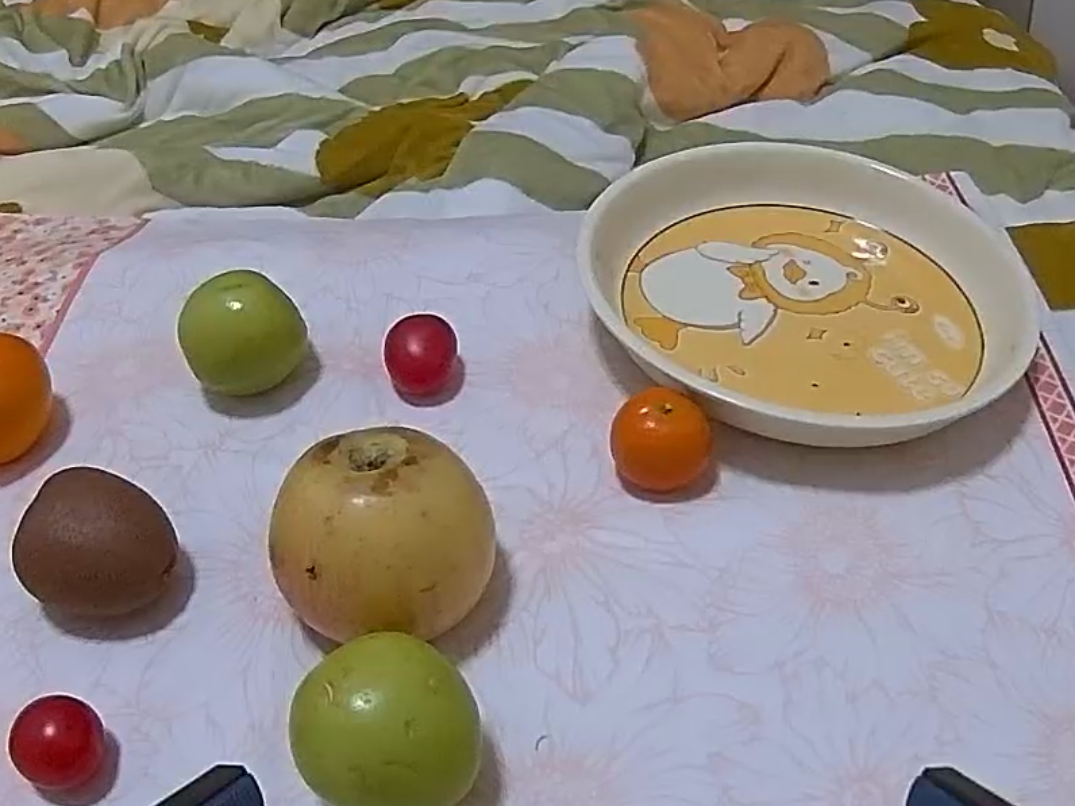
[request] From the camera's view, compared with the large green apple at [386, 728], is the bowl at [821, 294] right or left?
[reply] Right
[request] Relative to the photo, should the large green apple be pushed down or up so it arrives at the bowl at [821, 294]?
[reply] Up
[request] Seen from the camera, does the bowl at [821, 294] have to move closer or farther to get over to the large green apple?
[reply] Closer
[request] In terms of width, is the large green apple smaller than 4.2 cm?
[reply] Nope
